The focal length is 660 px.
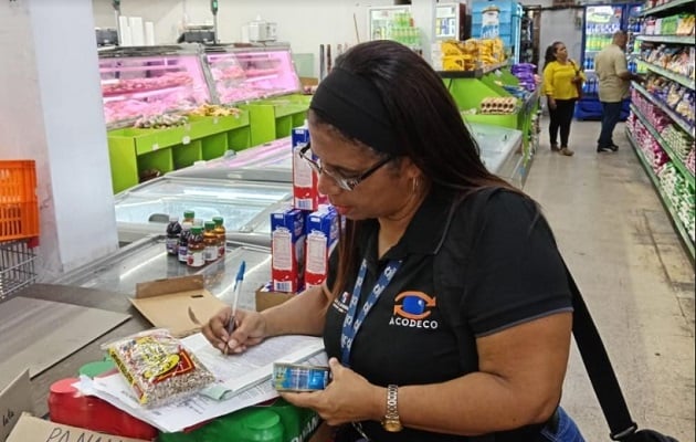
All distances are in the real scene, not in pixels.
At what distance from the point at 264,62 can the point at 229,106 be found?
1551 mm

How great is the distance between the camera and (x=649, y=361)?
11.5 feet

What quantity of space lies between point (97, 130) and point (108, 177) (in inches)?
7.7

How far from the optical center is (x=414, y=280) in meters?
1.24

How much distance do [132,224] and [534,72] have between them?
32.9 feet

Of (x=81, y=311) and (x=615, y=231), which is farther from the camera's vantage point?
(x=615, y=231)

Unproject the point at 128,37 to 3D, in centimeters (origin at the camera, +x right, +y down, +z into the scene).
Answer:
(-300, -252, 903)

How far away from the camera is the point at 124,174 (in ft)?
16.1

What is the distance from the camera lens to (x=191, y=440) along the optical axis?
1286mm

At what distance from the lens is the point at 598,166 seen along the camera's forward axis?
9109 millimetres

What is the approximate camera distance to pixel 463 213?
1.22 metres

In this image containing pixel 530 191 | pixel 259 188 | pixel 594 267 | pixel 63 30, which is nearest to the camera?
pixel 63 30

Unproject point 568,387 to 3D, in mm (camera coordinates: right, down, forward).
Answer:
(1099, 829, 3287)

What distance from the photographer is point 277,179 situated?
3930 mm

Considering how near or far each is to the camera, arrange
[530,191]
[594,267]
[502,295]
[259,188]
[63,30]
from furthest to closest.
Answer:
[530,191], [594,267], [259,188], [63,30], [502,295]

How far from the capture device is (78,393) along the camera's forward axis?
1331mm

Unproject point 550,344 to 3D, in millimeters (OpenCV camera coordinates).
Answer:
(341, 207, 1108)

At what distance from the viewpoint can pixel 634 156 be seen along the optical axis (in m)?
9.84

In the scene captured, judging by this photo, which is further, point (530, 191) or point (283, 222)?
point (530, 191)

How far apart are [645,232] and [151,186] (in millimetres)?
4416

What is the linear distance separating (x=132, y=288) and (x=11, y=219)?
48 centimetres

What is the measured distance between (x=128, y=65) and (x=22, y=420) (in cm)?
504

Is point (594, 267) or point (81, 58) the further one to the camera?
point (594, 267)
